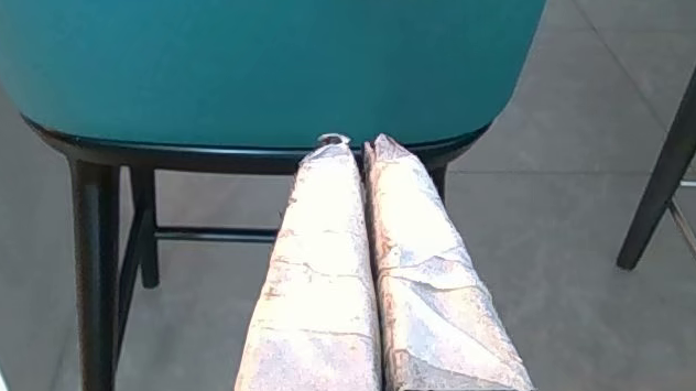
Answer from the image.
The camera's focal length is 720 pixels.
> How far into the scene is the spot at pixel [695, 330], counting from the camera in millimetres? A rough figure will do. Digits only.
1102
> How far into the scene is the spot at pixel [149, 375], counting from the camera in millimetres? A rough figure will do. Digits only.
968
> How far into the scene is the spot at pixel [671, 365], counting from the camera in millimetres? A rough figure will do. Digits only.
1050
> How far into the scene is the spot at pixel [176, 289], counting from the camera in millimetres? A rough figure will do. Digits only.
1090
> How far into the scene is the spot at pixel [225, 261], counting from the camera in millimetres? A rough figure will do. Digits only.
1143
> How far into the scene is the spot at pixel [119, 66], counting from the camera in millimetres? A rough figure will do. Digits only.
416
> distance the spot at pixel [695, 330] and the spot at pixel [119, 66]
Answer in millimetres. A rough figure will do. Digits only.
986
> Camera-to-spot at pixel [4, 19] range in millimetres? A rough figure will do. Digits only.
396
